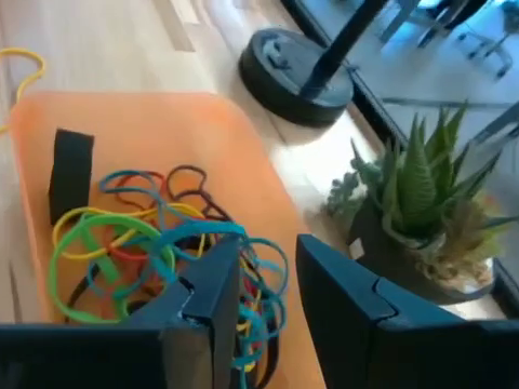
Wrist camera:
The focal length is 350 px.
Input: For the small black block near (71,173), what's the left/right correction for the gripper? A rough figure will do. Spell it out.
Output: Ten centimetres to the left
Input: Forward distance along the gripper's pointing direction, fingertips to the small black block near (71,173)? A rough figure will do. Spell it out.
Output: Eight centimetres
